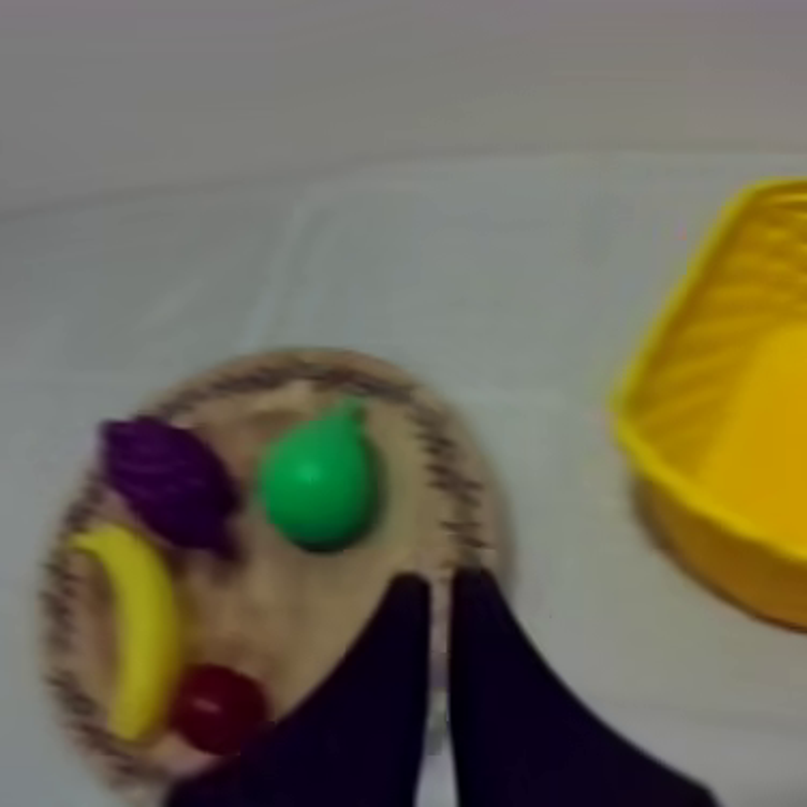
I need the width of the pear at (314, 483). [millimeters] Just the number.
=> 69
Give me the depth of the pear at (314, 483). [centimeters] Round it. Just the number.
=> 43
